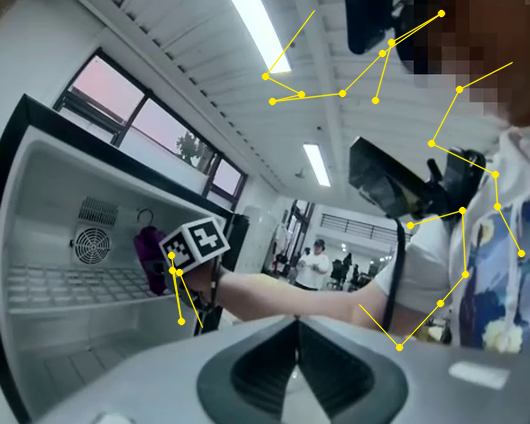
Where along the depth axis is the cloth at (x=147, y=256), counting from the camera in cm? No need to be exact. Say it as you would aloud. Thirty-three centimetres
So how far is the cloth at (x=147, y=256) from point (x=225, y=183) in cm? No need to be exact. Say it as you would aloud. Three hundred thirteen centimetres
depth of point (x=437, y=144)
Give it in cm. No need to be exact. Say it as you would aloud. One hundred twenty-seven centimetres
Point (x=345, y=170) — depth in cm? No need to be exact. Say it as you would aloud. Two hundred forty-three centimetres
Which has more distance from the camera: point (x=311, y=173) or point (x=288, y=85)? Point (x=311, y=173)
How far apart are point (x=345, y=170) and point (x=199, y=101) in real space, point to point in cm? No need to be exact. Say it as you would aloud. Two hundred twenty-one centimetres
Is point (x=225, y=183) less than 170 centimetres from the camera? Nope
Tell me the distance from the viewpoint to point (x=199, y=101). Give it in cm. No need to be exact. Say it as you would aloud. Two hundred six centimetres
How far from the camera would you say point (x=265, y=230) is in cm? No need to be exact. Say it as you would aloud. Three hundred fifty-four centimetres
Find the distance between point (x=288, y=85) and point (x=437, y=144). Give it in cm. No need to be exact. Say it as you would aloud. One hundred sixty-four centimetres
